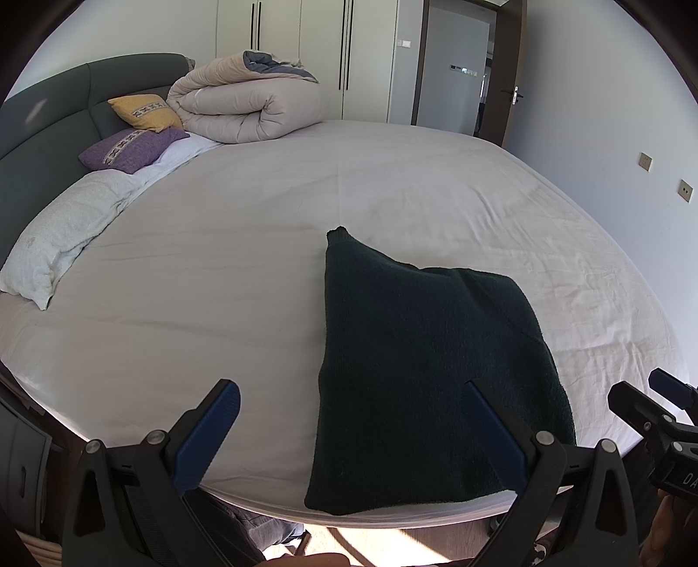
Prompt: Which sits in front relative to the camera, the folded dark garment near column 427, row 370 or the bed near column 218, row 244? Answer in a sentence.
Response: Of the folded dark garment near column 427, row 370 and the bed near column 218, row 244, the camera is closer to the folded dark garment.

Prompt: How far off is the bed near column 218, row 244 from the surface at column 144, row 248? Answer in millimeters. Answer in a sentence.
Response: The 3D distance between the surface at column 144, row 248 and the bed near column 218, row 244 comes to 175 millimeters.

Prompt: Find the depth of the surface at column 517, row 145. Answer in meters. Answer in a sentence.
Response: Relative to the camera, the surface at column 517, row 145 sits at a depth of 1.658 meters.

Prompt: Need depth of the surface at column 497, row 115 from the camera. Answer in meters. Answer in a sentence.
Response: The estimated depth of the surface at column 497, row 115 from the camera is 1.663 meters.

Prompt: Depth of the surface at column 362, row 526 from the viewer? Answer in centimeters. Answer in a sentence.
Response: The surface at column 362, row 526 sits 14.3 centimeters from the camera.

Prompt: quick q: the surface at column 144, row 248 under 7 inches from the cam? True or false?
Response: false

